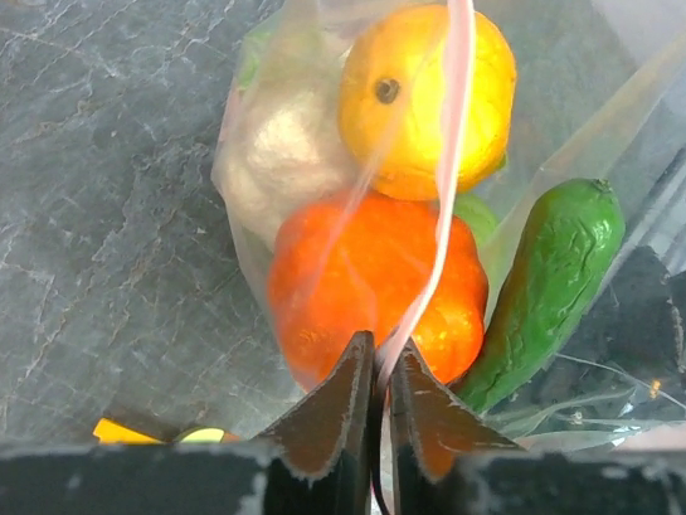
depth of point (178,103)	35.4 centimetres
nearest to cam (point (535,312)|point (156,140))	Point (535,312)
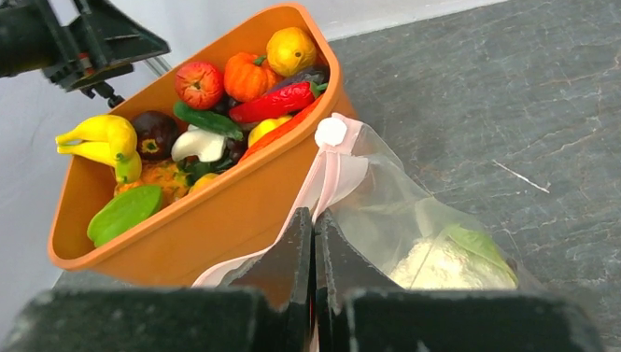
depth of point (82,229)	50.0 centimetres
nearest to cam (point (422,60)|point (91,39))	Point (91,39)
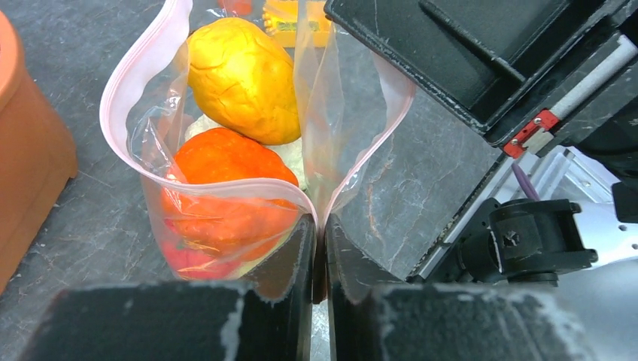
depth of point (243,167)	18.1 centimetres
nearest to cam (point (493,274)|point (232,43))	Point (232,43)
